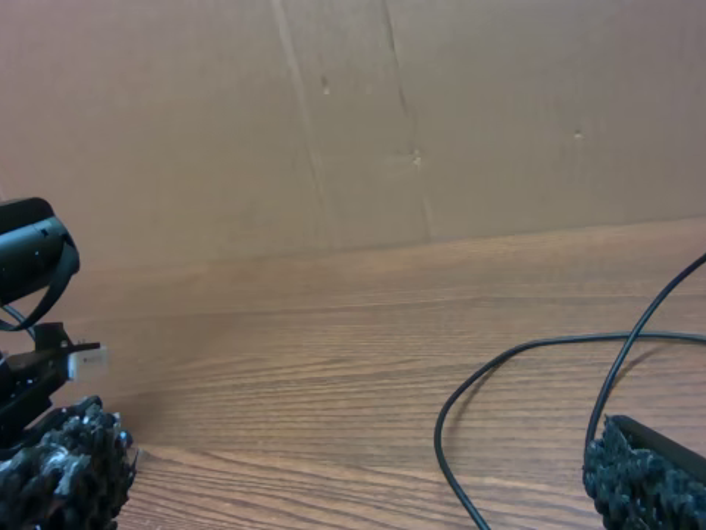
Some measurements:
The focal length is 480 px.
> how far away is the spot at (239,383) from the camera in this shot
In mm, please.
467 mm
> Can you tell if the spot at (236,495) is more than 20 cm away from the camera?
yes
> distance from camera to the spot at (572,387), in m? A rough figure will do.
0.35 m
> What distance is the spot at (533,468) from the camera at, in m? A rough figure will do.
0.30 m
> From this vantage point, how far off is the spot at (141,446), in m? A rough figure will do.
0.42 m
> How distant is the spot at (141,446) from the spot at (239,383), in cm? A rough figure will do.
10 cm
